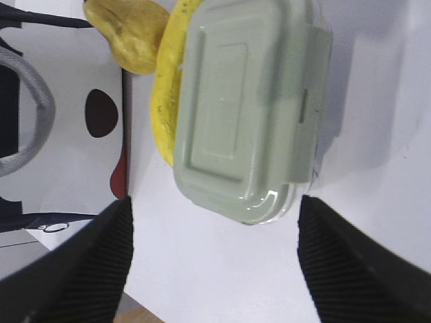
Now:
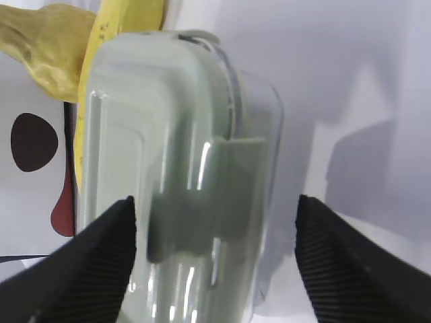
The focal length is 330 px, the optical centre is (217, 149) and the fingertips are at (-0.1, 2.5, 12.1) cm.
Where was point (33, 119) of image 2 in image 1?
[101, 95]
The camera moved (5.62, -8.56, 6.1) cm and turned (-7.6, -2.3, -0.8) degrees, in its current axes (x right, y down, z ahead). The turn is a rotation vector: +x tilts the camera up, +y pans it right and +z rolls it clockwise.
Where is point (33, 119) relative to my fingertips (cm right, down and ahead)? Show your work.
Match in image 1: (101, 95)
Lens distortion: small
Without the rotation = (101, 95) rotated by (7.6, 2.3, 0.8) degrees = (113, 48)
Parallax in x = 113 - 33 = 80 px
Pixels from centre = 113 - 217 = -104 px
Depth = (focal length * move right - pixels from centre * move ahead) / parallax = (330 * 5.62 - (-104) * 6.1) / 80 = (1854.6 - (-634.4)) / 80 = 2489 / 80 = 31.1 cm
Right of the camera: about -17.2 cm
Down from the camera: about -2.8 cm
From the fingertips = (right, down, depth) - fingertips = (-17.2, -2.8, 31.1) - (-0.1, 2.5, 12.1) = (-17.1, -5.3, 19.0) cm
Between the fingers? no
